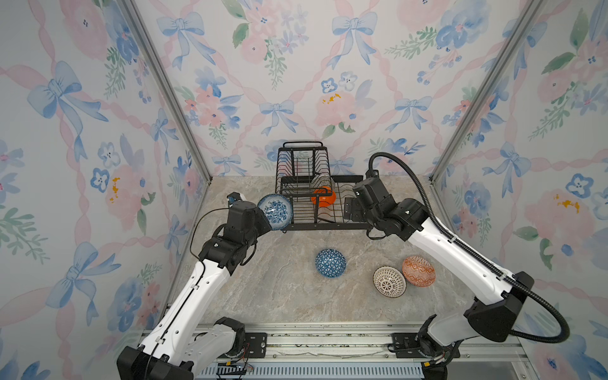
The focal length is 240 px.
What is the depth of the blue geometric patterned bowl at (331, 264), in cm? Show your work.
Opposite edges: (331, 249), (331, 278)
Real size ≈ 10.9 cm
Size in pixels = 278 - 249 = 29 px
Distance from the camera = focal length * real size / size in pixels = 240 * 10.9 / 29 = 90.2 cm
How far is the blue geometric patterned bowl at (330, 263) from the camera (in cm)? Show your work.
Opposite edges: (315, 263), (346, 263)
Real size ≈ 11.8 cm
Size in pixels = 346 - 315 = 31 px
Distance from the camera = focal length * real size / size in pixels = 240 * 11.8 / 31 = 91.4 cm
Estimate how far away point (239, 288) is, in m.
0.876
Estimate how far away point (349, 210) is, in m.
0.683
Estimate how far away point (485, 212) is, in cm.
91.2
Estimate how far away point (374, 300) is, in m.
0.850
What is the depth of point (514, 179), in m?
0.780
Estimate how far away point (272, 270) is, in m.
0.920
